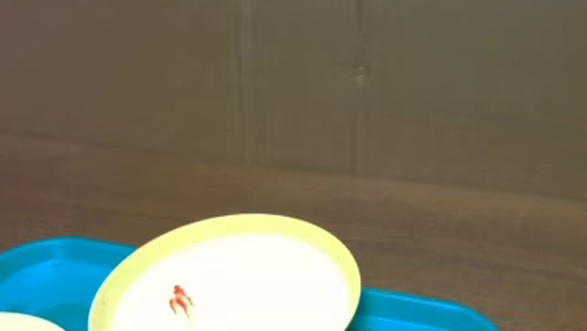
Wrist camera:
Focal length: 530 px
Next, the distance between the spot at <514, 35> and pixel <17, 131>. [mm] 693 mm
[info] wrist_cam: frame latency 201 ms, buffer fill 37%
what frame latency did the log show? 201 ms
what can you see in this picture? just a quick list a blue tray, a yellow-rimmed white dish, part of another pale dish, a brown surface
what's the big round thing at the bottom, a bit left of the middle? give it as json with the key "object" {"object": "plate or shallow bowl"}
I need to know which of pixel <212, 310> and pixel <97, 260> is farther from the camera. Pixel <97, 260>
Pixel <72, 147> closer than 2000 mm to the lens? Yes
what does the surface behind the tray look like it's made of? it looks like brown wood or a wood-look laminate.
